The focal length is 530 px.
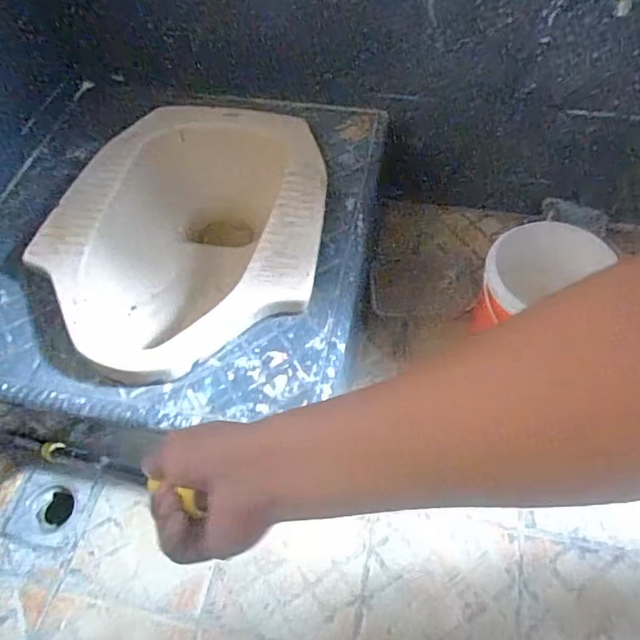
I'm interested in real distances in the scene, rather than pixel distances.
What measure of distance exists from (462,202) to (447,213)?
0.035m

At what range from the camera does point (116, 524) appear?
76.1cm

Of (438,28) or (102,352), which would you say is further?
(438,28)

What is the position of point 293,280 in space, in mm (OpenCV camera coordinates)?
(-34, -51, 690)

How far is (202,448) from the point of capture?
343mm

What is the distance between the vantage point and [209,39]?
2.834ft

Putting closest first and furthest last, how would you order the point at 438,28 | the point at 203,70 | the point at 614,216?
the point at 438,28, the point at 203,70, the point at 614,216

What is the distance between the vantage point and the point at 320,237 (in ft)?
2.435

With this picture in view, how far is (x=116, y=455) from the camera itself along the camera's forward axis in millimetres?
772

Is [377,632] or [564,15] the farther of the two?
[564,15]

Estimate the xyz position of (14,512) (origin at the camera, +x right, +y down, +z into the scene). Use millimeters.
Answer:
(-448, 282, 780)

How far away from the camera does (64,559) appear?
0.740m

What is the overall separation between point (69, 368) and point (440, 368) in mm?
563

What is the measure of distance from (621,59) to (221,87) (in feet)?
2.123

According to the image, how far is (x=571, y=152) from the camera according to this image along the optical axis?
0.944 m

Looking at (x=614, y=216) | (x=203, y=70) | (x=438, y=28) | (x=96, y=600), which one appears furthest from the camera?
(x=614, y=216)

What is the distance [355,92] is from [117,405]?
0.654 metres

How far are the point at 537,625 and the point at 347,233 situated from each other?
58.1cm

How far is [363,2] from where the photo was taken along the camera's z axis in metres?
0.807

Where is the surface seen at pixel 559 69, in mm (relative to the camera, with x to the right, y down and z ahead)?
(375, -392, 833)

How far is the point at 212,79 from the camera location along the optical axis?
928 millimetres

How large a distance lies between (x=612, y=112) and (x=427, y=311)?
0.444 m

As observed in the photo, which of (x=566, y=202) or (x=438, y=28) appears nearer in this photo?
(x=438, y=28)
